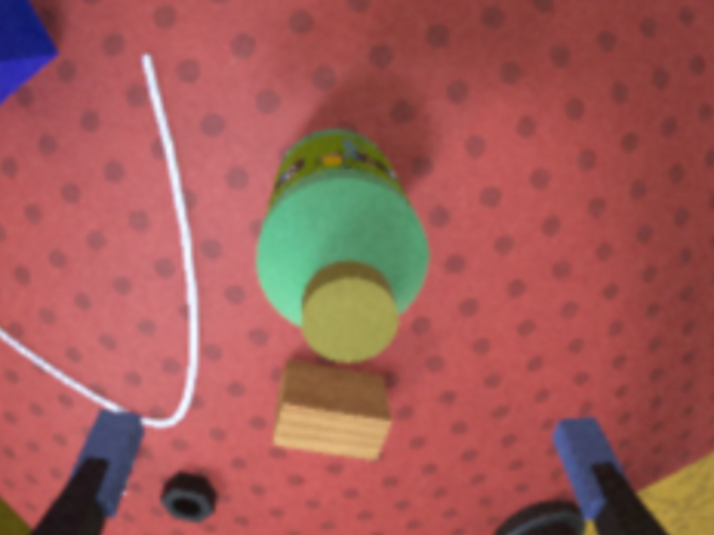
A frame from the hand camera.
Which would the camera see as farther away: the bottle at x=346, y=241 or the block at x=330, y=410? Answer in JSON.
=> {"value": "block"}
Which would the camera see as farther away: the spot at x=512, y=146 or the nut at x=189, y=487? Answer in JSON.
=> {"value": "nut at x=189, y=487"}
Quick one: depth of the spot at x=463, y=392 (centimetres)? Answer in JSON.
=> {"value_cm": 36.3}
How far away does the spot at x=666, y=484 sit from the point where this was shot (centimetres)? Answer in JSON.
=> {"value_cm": 160.0}
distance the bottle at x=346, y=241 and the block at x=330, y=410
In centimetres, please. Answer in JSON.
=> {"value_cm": 16.0}
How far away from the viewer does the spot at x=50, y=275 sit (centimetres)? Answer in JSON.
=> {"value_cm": 30.4}
